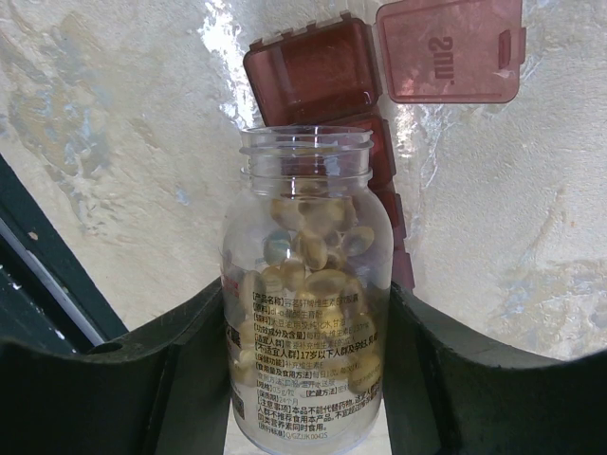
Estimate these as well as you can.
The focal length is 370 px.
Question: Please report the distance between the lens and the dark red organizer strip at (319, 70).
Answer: approx. 11.7 cm

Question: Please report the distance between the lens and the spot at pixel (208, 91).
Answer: approx. 14.0 cm

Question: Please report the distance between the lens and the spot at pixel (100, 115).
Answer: approx. 14.7 cm

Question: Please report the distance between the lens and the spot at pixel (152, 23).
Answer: approx. 12.7 cm

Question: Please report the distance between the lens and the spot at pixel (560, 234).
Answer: approx. 17.2 cm

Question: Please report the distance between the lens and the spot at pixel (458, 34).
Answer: approx. 9.1 cm

